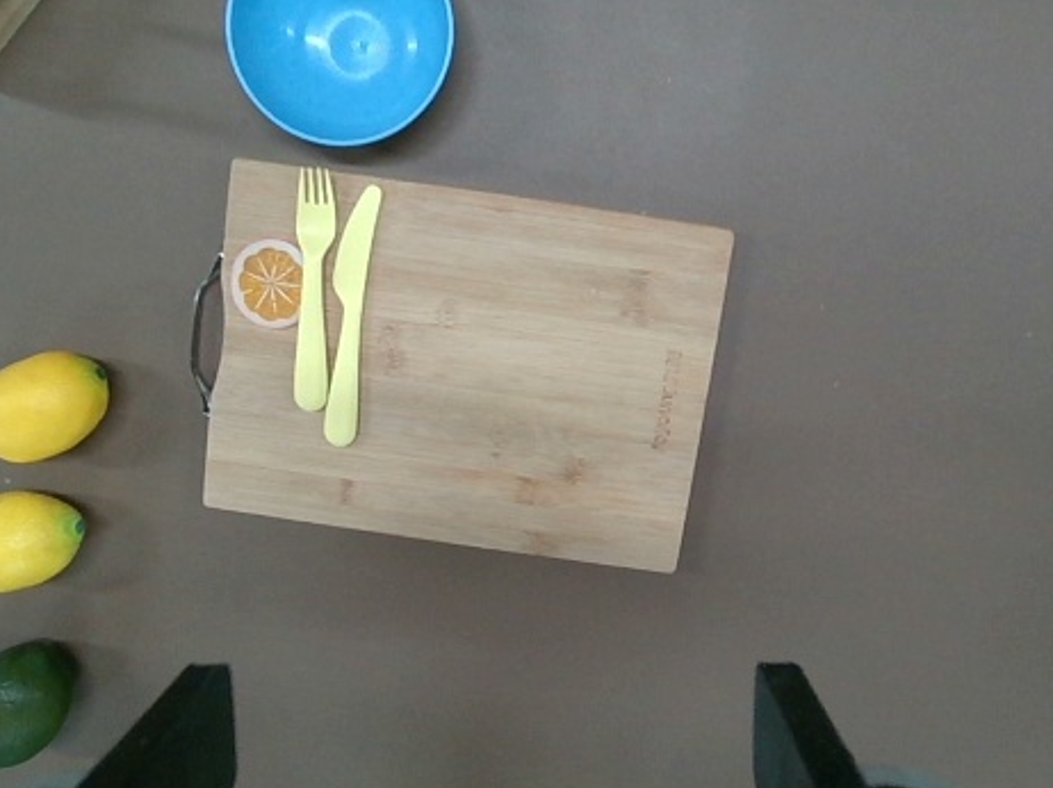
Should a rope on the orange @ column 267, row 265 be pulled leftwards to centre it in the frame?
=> no
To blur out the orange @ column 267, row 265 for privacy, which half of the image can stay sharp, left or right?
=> right
